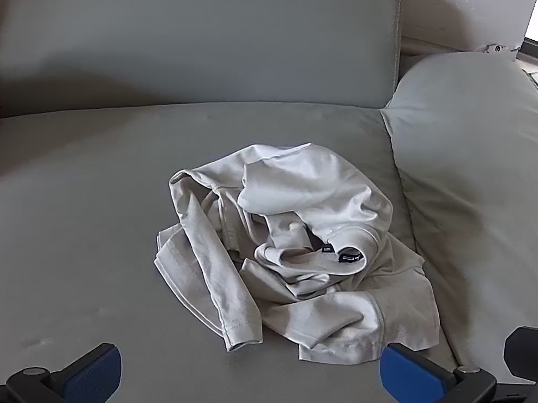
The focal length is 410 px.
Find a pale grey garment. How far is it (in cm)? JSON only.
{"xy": [333, 296], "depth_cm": 38.7}
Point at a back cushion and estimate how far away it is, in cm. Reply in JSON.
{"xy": [170, 28], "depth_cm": 59.0}
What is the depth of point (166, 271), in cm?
41.1
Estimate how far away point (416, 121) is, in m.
0.607
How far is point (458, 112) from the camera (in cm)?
57.2
